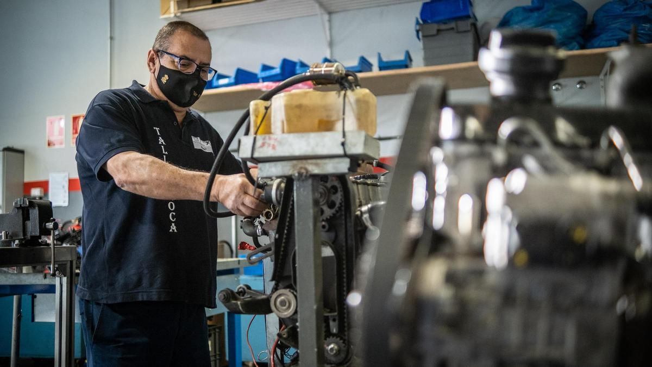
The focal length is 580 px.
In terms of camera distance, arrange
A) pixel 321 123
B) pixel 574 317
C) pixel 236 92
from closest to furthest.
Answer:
1. pixel 574 317
2. pixel 321 123
3. pixel 236 92

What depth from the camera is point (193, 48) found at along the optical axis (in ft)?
6.72

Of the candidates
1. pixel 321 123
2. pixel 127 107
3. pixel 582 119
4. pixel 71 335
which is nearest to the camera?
pixel 582 119

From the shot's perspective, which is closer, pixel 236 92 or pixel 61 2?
pixel 236 92

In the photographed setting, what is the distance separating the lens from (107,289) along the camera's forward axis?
175 centimetres

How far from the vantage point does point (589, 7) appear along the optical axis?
3873 millimetres

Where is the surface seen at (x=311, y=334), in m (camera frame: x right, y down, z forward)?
(-0.03, 0.27, 1.05)

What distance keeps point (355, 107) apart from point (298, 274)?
1.09ft

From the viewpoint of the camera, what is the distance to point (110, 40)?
16.3ft

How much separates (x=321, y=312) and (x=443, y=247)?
475 mm

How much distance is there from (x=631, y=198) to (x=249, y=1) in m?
3.81

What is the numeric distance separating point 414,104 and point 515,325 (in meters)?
0.27

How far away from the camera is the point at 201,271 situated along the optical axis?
6.19 feet

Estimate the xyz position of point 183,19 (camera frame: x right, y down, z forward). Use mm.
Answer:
(-1100, -1265, 4492)

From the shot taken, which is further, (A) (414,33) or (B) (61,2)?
(B) (61,2)

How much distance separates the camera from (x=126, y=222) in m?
1.79

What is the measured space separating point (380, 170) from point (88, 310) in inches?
75.2

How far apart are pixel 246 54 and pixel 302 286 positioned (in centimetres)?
378

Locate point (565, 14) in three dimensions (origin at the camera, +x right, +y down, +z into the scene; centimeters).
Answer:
(144, -102, 351)

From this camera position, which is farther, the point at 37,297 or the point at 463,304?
the point at 37,297

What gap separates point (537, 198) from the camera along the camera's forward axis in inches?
25.1

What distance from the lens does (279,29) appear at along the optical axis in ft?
14.9

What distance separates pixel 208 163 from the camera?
83.8 inches
